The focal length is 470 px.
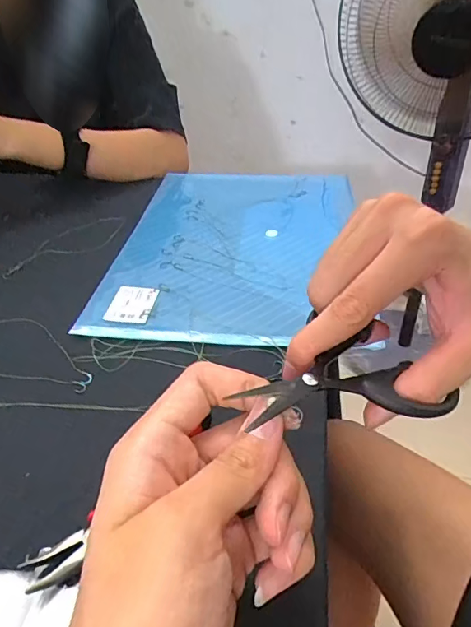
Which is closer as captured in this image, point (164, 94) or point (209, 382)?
point (209, 382)

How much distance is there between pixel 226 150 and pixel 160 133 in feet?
3.70

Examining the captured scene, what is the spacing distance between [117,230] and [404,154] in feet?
3.46

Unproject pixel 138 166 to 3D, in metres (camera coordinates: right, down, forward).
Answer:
(-0.129, -0.197, 0.625)

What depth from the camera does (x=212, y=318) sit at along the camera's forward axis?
370 mm

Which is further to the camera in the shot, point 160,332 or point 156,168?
point 156,168

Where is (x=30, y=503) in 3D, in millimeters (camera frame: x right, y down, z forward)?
(-110, 102, 251)

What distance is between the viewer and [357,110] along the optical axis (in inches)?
56.45

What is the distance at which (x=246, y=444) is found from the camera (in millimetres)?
179

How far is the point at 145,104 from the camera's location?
27.20 inches

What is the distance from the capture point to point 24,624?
0.20 meters

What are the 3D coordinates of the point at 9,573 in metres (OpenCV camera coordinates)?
(-0.105, 0.121, 0.217)

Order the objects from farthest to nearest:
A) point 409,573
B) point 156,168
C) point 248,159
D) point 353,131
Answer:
point 248,159 → point 353,131 → point 156,168 → point 409,573

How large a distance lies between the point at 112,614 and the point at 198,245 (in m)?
0.37

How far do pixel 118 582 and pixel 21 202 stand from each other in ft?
1.78

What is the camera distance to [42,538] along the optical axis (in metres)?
0.23

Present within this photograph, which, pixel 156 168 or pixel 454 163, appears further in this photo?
pixel 454 163

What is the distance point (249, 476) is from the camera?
170 mm

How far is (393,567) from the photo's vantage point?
1.650 ft

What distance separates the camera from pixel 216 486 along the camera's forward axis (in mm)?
160

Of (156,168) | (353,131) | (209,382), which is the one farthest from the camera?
(353,131)

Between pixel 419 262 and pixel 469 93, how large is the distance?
3.312 ft

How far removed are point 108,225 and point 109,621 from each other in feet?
1.49
